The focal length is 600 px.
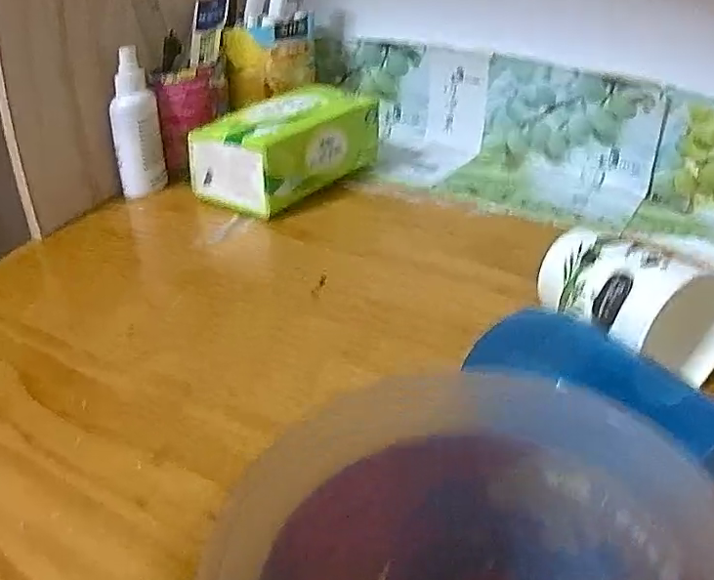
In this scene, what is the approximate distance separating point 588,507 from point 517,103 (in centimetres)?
46.5

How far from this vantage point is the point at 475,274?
36.6 cm

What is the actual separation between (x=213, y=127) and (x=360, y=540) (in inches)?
15.95

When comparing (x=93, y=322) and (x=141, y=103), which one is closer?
(x=93, y=322)

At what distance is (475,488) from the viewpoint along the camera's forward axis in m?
0.111

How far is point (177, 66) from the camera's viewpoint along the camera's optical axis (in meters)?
0.488

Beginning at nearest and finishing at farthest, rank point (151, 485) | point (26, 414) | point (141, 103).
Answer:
point (151, 485) < point (26, 414) < point (141, 103)

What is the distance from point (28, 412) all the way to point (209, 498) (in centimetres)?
13.4

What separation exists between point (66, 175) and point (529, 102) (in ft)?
1.312

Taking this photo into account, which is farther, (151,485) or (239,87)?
(239,87)

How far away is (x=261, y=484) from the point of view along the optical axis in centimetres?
10.2

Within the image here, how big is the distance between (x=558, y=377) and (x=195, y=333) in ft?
0.681

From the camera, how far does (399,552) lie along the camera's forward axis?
0.368 ft

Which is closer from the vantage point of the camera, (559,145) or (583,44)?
(583,44)

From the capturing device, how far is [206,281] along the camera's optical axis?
0.379m

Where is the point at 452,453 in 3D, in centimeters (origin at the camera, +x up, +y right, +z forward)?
(-3.1, 1.8, 11.1)

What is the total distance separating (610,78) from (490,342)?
329 mm

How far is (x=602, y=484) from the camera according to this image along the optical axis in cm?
10.1

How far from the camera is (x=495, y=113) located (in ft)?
1.716

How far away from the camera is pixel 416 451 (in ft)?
0.362

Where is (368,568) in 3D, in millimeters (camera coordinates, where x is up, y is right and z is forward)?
(-54, 1, 110)

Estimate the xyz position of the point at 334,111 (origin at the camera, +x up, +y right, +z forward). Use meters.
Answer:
(0.140, -0.022, 0.460)

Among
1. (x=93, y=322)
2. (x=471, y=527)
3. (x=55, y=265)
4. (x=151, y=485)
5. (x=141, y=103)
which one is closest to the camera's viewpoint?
(x=471, y=527)
